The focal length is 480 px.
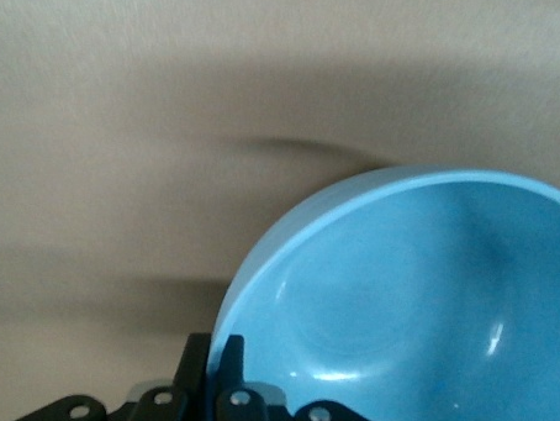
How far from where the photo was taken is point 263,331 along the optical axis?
0.184 metres

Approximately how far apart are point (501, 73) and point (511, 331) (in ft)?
0.318

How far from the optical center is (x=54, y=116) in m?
0.174

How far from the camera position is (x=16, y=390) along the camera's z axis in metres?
0.213

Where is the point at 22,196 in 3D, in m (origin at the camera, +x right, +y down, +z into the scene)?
(-0.103, -0.005, 0.183)

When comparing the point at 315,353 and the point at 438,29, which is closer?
the point at 438,29

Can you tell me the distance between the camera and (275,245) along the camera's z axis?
0.453 feet

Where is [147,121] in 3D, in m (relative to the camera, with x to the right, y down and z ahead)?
(-0.050, -0.034, 0.177)

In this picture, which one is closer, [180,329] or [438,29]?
[438,29]

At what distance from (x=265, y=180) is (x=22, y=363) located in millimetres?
138

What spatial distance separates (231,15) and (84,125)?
68mm

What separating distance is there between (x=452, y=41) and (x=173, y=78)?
10.2cm

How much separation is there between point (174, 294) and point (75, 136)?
76 mm

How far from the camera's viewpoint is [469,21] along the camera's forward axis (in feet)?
0.569

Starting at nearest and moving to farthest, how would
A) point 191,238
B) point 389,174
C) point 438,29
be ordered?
point 389,174, point 438,29, point 191,238

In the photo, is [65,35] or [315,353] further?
[315,353]

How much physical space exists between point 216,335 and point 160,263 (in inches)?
2.60

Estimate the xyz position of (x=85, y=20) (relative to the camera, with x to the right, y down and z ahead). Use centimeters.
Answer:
(-6.9, -6.8, 16.3)

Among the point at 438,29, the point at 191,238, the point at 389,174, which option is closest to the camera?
the point at 389,174

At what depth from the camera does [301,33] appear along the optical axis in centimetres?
17.1

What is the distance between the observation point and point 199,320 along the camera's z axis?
0.207 metres

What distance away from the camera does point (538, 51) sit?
0.178 m

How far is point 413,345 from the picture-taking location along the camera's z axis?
0.659 feet
